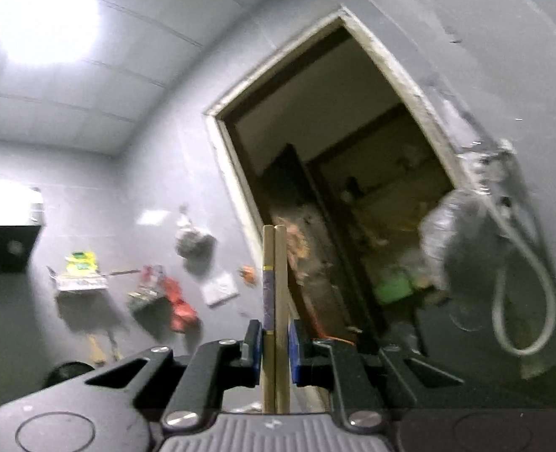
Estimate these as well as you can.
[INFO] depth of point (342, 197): 2.3 meters.
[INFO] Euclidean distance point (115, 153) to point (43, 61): 0.9 meters.
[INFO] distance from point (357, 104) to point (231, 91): 1.1 meters.
